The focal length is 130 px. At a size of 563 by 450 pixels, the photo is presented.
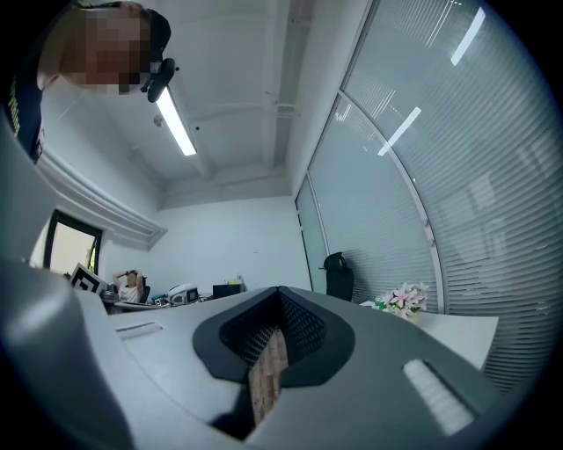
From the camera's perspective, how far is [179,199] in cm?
256.5

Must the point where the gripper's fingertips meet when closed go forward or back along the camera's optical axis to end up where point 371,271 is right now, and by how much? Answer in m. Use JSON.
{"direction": "forward", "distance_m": 0.742}

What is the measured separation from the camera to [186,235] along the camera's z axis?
7.465ft

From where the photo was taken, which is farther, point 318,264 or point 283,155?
point 283,155

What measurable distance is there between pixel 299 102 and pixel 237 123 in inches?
43.51

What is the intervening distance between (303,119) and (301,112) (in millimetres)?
167

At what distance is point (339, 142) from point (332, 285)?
1.330 metres

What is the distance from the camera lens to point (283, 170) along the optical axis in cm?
307.6

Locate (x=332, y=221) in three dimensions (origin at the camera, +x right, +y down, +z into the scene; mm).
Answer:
(538, -16, 1375)

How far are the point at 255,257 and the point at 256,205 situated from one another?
1023mm

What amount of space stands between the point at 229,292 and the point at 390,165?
2.247 metres

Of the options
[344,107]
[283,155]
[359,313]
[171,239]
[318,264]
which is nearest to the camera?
[359,313]

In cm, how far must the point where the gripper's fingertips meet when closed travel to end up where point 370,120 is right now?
107.6

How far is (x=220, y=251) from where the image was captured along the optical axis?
2.258 metres

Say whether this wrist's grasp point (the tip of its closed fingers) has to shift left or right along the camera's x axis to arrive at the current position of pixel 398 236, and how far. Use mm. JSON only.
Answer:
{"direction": "right", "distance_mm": 680}

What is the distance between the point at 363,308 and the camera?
2.66 inches

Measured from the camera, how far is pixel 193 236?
89.79 inches

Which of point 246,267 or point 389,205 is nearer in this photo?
point 389,205

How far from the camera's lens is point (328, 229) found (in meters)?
1.460

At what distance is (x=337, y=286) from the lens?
1067 millimetres

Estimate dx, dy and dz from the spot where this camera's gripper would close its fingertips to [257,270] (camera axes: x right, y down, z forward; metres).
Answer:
(-0.427, 0.787, 2.129)

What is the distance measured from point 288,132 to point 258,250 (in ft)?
7.866

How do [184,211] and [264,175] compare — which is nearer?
[184,211]

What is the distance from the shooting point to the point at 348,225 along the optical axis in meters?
1.099

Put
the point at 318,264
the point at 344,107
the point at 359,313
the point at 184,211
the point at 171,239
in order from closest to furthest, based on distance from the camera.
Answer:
the point at 359,313 → the point at 344,107 → the point at 318,264 → the point at 171,239 → the point at 184,211

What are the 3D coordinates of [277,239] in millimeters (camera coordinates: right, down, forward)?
(-84, 316, 2446)

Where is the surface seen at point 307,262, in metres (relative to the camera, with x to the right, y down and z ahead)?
(0.465, 0.730, 2.350)
